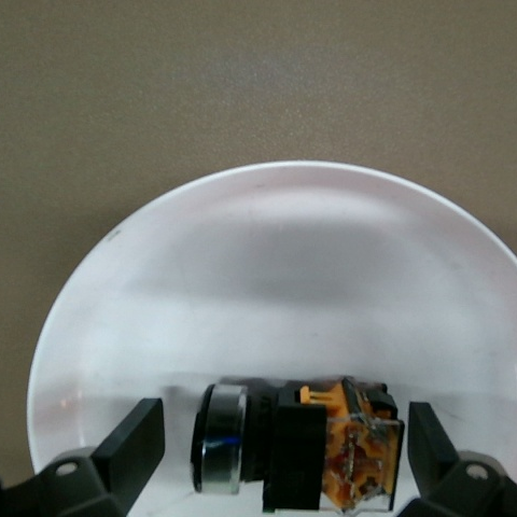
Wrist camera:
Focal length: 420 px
Question: Tell me how far the end effector's fingertips are from the glossy white round plate at pixel <294, 268>. Measure in millimetres. No need to be exact.
Answer: 58 millimetres

Question: What side-to-side motion aligns the claw with the blocky orange switch at pixel <298, 453> (millimetres)? No need to be exact.
Answer: 5 millimetres to the right

